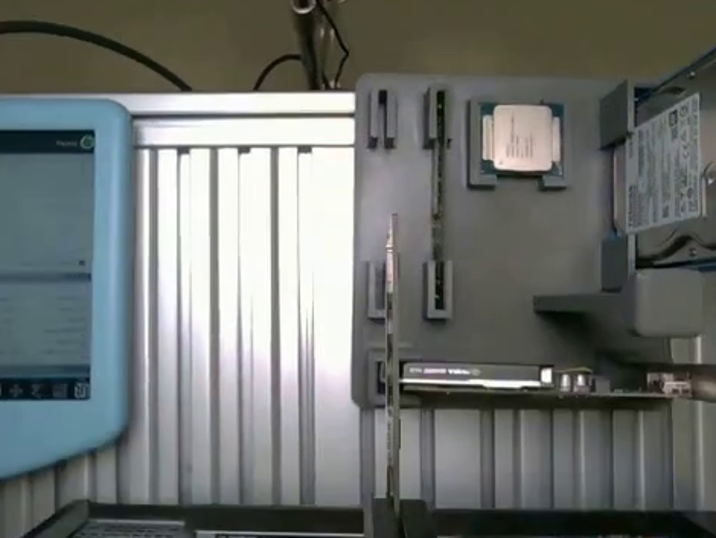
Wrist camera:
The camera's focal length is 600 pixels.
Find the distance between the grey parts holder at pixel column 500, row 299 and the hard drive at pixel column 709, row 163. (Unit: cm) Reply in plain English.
roughly 14.3 cm

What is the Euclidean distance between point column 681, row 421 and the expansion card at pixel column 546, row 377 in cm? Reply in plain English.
It's about 14.9 cm.

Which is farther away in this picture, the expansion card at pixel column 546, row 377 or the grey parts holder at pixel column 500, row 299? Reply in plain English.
The grey parts holder is further.

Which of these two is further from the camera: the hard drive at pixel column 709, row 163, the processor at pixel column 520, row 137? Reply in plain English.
I think the processor.

